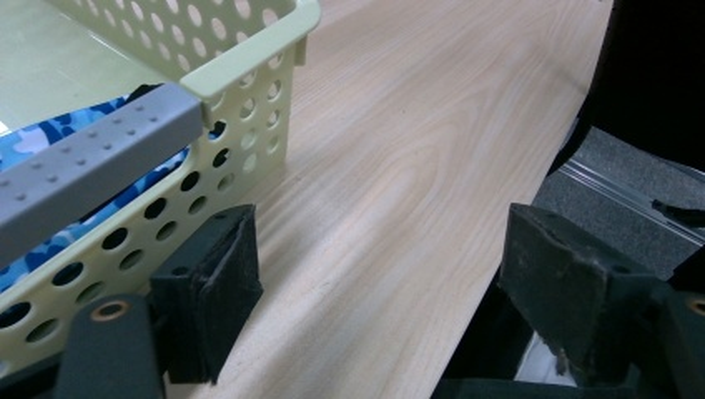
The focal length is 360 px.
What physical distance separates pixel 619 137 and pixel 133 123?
164.2 centimetres

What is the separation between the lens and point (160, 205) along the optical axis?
4.91 inches

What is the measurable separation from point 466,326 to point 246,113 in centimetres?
12.7

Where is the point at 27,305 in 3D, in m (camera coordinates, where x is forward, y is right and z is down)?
(0.101, -0.091, 0.030)

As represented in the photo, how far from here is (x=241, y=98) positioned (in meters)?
0.13

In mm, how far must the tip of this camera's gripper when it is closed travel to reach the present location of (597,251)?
58

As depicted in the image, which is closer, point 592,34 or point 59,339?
point 59,339

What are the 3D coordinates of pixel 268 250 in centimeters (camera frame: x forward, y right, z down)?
(16.1, -3.8, 2.3)

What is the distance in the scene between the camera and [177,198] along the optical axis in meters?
0.13

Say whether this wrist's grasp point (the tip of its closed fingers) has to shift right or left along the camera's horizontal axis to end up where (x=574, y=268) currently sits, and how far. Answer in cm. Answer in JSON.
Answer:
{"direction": "right", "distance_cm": 3.4}

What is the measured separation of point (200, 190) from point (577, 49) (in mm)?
348

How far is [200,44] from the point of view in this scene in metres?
0.18

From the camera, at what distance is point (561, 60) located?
0.31 metres

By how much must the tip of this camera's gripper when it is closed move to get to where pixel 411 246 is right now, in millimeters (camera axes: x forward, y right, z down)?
(60, 19, 15)

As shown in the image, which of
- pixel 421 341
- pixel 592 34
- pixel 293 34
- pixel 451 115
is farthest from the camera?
pixel 592 34

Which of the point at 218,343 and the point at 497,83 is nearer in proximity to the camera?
the point at 218,343

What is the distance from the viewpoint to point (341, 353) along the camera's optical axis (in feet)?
0.46

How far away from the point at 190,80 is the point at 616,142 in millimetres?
1710

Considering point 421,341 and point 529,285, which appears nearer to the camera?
point 529,285

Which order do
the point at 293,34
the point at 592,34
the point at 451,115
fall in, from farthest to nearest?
1. the point at 592,34
2. the point at 451,115
3. the point at 293,34

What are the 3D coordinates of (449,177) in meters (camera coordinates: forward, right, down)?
(0.205, 0.055, -0.013)

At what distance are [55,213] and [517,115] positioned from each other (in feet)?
0.84

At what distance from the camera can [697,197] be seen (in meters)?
1.29

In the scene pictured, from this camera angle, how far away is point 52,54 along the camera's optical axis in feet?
0.69

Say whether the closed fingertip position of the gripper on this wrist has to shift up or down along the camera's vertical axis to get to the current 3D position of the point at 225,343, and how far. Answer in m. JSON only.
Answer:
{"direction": "down", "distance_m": 0.023}

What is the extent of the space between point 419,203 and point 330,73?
114mm

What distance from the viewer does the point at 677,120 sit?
1144mm
